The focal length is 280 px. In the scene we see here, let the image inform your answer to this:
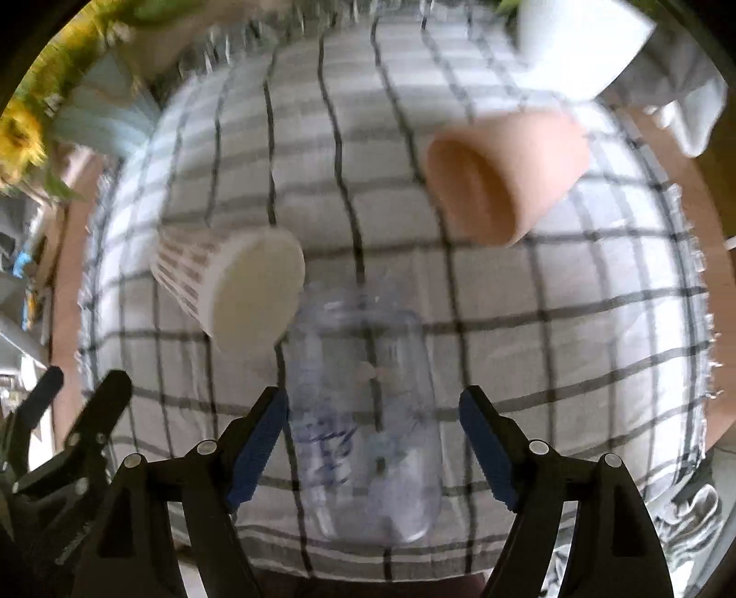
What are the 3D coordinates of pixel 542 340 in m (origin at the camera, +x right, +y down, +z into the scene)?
(0.109, 0.016, 0.158)

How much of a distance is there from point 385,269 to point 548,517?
155mm

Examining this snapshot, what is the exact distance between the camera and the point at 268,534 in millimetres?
160

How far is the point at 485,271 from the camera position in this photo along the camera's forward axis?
0.551 ft

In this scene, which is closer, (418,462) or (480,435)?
(480,435)

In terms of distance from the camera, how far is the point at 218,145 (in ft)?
0.688

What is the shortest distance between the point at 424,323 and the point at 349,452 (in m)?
0.086

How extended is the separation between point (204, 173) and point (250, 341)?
180 millimetres

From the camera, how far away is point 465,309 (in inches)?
6.56

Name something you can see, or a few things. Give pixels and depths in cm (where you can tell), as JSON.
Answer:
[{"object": "clear plastic cup", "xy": [363, 436]}, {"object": "smooth peach-coloured cup", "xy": [506, 174], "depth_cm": 10.5}, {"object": "paper cup", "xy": [239, 285], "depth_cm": 12.6}]

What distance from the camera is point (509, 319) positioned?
0.533ft

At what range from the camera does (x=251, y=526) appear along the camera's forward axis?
16.2 cm

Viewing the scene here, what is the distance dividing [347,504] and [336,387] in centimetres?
7.3

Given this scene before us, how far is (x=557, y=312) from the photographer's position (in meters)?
0.159

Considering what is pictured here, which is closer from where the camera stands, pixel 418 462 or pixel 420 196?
pixel 418 462

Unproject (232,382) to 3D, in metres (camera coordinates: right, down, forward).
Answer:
(-0.098, 0.047, 0.178)

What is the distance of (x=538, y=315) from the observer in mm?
160

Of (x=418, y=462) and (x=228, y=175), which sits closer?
(x=418, y=462)
